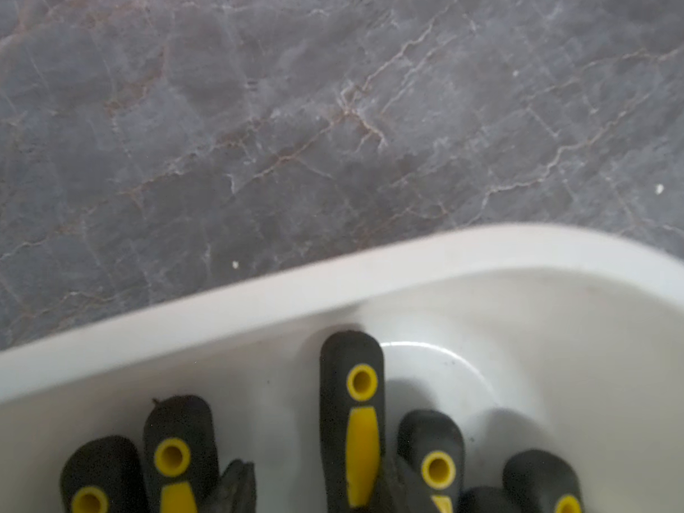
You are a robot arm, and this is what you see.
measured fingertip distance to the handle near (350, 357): 3 centimetres
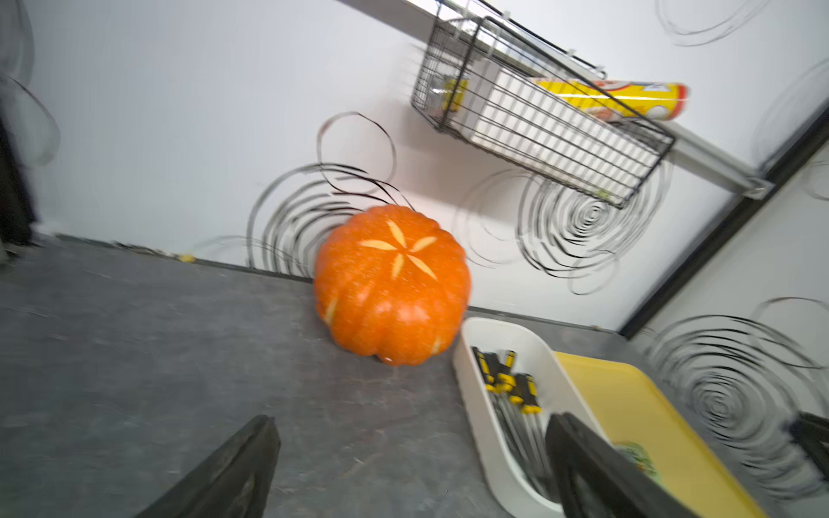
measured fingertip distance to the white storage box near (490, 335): 42 centimetres
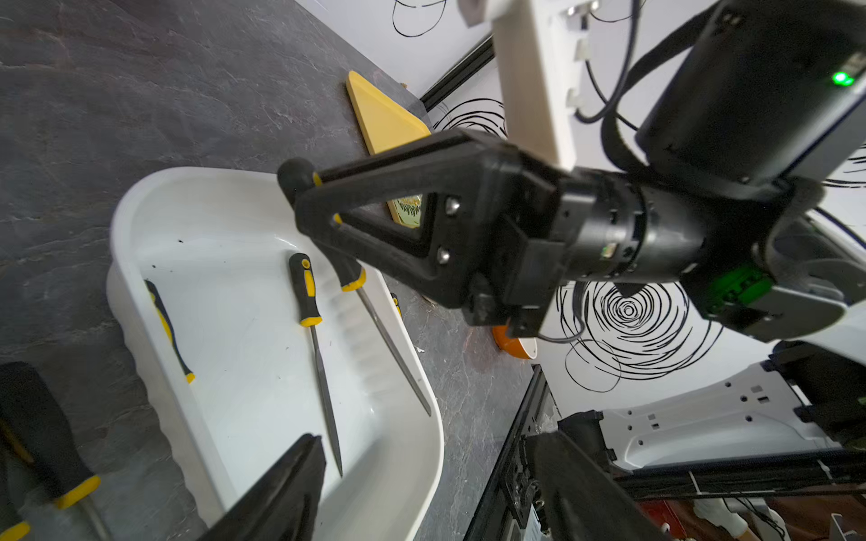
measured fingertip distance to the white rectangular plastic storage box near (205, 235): 21 centimetres
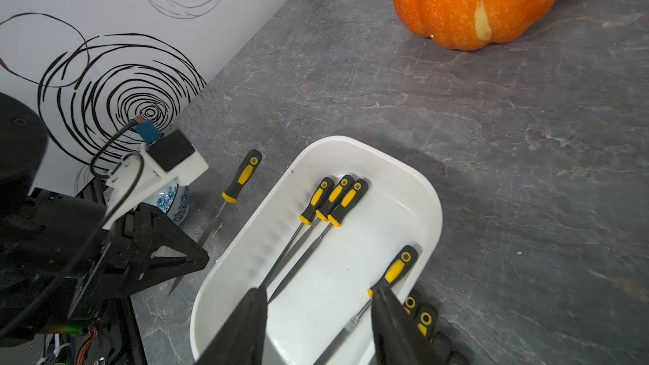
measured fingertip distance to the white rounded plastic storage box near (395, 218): 20 centimetres
